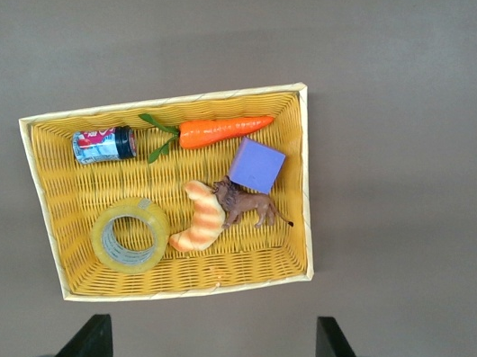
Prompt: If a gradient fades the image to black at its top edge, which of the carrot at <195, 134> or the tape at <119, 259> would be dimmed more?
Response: The carrot.

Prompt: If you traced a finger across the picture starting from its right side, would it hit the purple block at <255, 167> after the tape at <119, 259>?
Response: No.

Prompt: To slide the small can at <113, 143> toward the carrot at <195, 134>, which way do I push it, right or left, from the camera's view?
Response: Right.

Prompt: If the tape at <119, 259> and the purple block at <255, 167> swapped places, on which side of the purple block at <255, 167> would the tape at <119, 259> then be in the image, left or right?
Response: Right.

